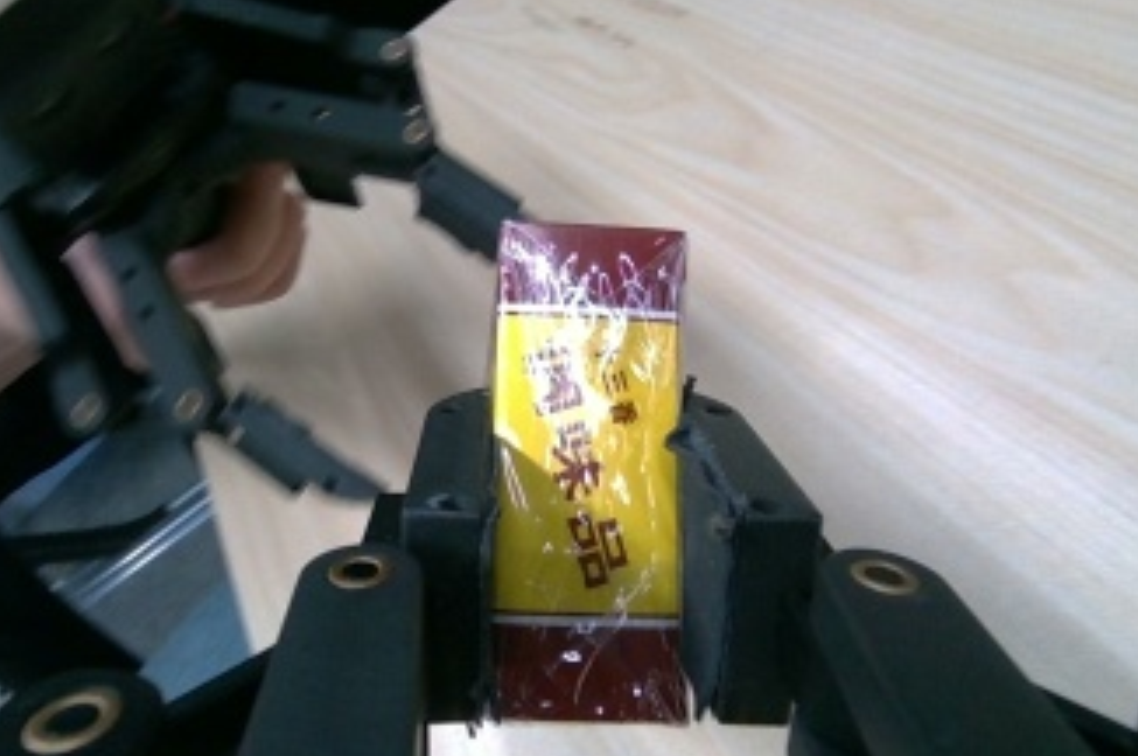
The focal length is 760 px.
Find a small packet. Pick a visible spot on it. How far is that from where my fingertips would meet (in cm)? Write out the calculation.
Where the fingertips would meet: at (560, 436), depth: about 11.2 cm
Small packet: at (586, 610), depth: about 8.9 cm
Forward = object depth - fingertip depth = 8.9 - 11.2 = -2.3 cm
Right of the fingertips: about 0.1 cm
Down from the fingertips: about 1.9 cm
Straight-line distance = sqrt(forward^2 + right^2 + down^2) = sqrt((-2.3)^2 + 0.1^2 + 1.9^2) = 3.0 cm
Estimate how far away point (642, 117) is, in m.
0.318
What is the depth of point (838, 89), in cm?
27.7
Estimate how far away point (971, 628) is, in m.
0.063
